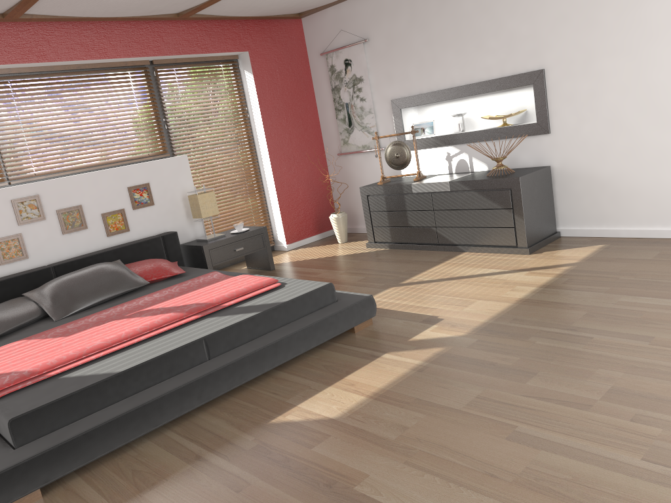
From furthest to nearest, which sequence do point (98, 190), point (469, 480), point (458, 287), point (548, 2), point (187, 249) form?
point (187, 249), point (98, 190), point (548, 2), point (458, 287), point (469, 480)

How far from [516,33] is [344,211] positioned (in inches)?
94.8

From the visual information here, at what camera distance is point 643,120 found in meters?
4.20

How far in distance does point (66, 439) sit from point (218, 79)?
4385 mm

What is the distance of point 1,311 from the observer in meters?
3.74

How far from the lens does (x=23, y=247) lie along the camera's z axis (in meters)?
4.44

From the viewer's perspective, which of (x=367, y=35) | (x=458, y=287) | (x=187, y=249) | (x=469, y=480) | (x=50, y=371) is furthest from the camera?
(x=367, y=35)

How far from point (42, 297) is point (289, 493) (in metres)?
2.67

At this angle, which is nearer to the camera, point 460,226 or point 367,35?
point 460,226

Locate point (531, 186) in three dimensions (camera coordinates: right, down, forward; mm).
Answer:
(1529, -503, 4527)

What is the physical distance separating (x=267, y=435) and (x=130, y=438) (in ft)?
1.99

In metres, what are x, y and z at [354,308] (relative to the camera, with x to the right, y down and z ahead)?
(0.11, 0.34, 3.45)

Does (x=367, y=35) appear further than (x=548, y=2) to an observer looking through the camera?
Yes

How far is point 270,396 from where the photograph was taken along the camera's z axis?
9.34 ft

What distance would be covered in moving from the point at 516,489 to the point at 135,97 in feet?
15.4

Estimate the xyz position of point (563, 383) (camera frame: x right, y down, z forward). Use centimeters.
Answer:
(97, 56, 247)

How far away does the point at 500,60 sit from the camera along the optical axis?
15.9ft

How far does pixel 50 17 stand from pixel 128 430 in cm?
335

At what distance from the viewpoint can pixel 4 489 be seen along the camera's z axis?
2.19 m

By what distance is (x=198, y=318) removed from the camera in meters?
3.27

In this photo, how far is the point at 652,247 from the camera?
13.6 feet

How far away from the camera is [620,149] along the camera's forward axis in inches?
172

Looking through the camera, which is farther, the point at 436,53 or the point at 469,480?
the point at 436,53
